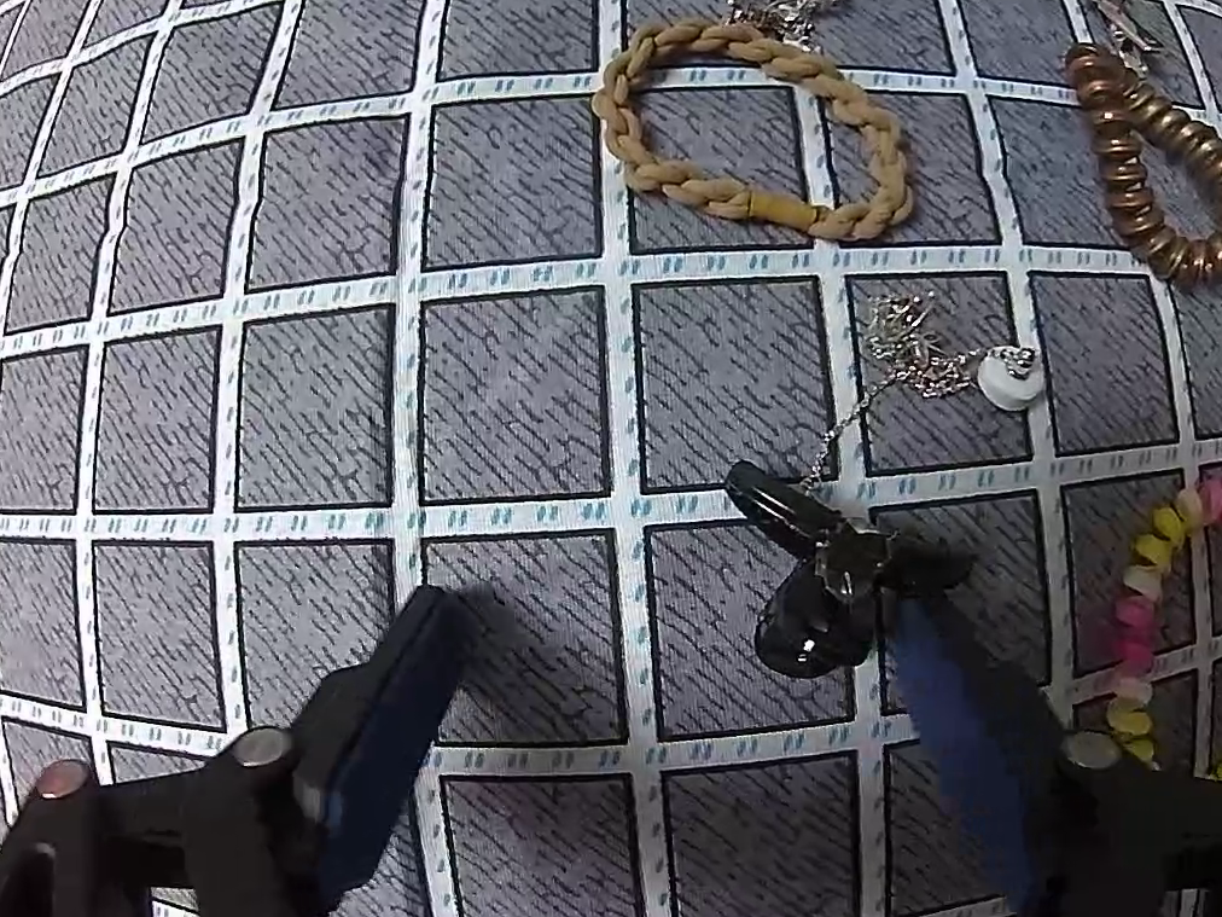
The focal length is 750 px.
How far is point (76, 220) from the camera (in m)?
0.132
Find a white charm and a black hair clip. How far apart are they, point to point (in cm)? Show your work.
White charm: at (1007, 377), depth ≈ 12.6 cm
Black hair clip: at (820, 622), depth ≈ 11.3 cm
Offset across the image ≈ 5.4 cm
Depth offset = 12.6 - 11.3 = 1.3 cm
Distance = sqrt(offset across the image^2 + depth offset^2) = sqrt(5.4^2 + 1.3^2) = 5.6 cm
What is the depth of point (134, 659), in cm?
11.5
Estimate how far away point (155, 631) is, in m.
0.116
